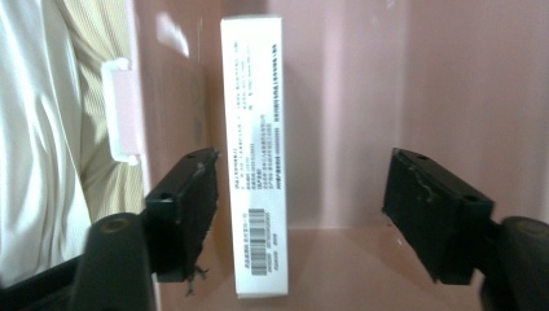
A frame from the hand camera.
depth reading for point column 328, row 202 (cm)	24.1
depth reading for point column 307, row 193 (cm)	24.0
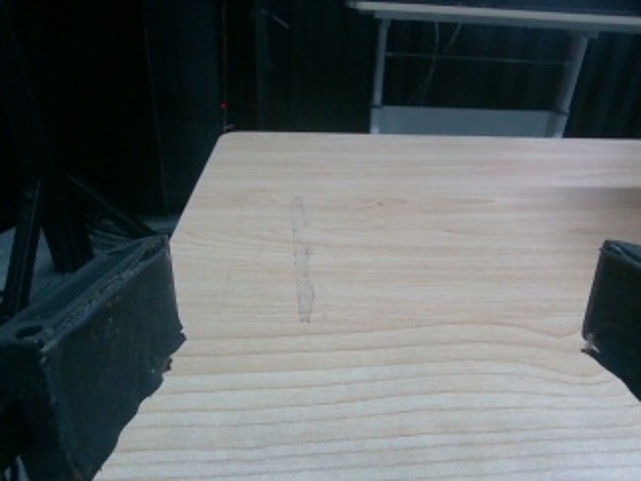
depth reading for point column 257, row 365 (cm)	18.2
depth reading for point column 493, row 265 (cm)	25.3
